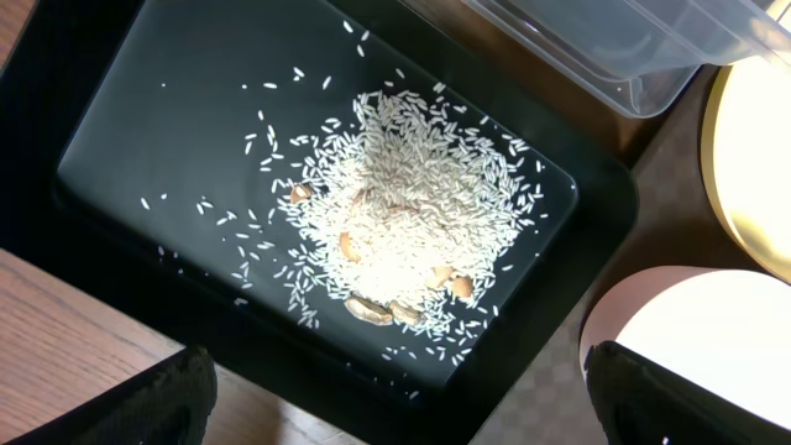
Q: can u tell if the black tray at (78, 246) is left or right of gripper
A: left
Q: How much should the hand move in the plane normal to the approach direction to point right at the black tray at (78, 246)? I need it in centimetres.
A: left by 16.2cm, down by 2.7cm
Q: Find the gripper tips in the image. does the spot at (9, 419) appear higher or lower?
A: lower
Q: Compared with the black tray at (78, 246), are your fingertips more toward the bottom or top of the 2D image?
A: bottom
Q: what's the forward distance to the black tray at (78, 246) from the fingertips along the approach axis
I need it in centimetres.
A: approx. 10.4cm
